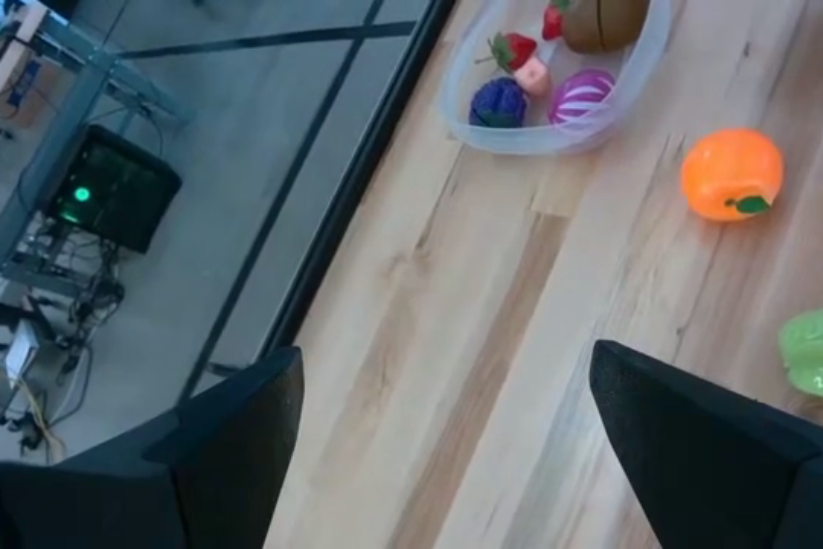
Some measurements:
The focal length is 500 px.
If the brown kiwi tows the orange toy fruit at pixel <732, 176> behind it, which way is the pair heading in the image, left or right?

left

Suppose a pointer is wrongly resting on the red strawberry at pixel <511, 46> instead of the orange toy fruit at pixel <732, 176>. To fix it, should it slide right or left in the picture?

right

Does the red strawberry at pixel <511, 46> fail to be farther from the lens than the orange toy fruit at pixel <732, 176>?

no

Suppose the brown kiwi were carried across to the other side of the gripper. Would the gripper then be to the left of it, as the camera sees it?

no

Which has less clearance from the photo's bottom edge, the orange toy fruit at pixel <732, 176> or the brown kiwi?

the orange toy fruit

